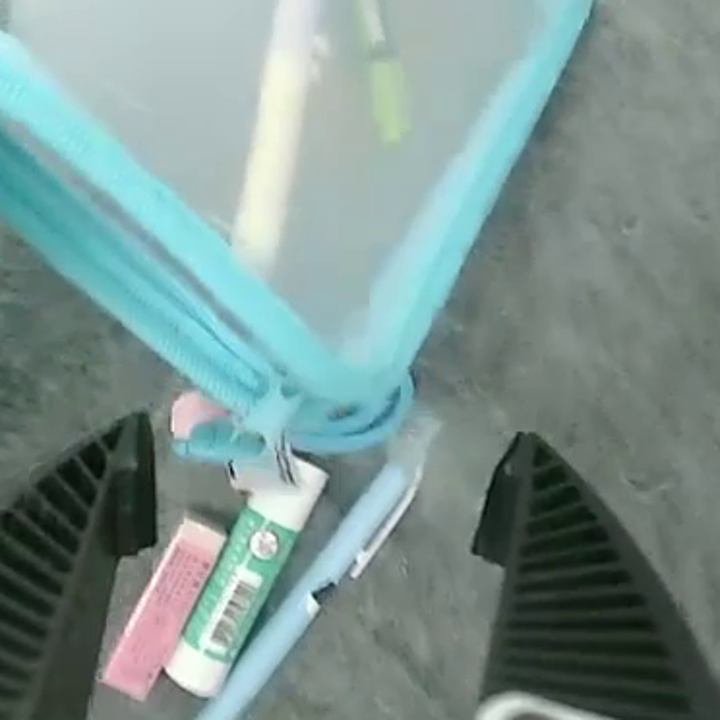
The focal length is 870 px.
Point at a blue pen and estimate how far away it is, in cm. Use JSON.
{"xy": [316, 587], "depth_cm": 29.3}
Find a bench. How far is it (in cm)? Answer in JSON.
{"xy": [680, 231], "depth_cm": 31.3}
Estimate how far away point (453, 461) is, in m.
0.303
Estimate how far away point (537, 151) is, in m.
0.310
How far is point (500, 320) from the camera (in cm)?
30.6
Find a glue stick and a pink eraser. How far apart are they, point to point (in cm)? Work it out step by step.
Glue stick: at (244, 587), depth ≈ 27.9 cm
Pink eraser: at (151, 608), depth ≈ 27.8 cm
Difference across the image ≈ 3.0 cm
Depth difference = 27.9 − 27.8 = 0.1 cm
Total distance = √(difference across the image² + depth difference²) = √(3.0² + 0.1²) = 3.0 cm
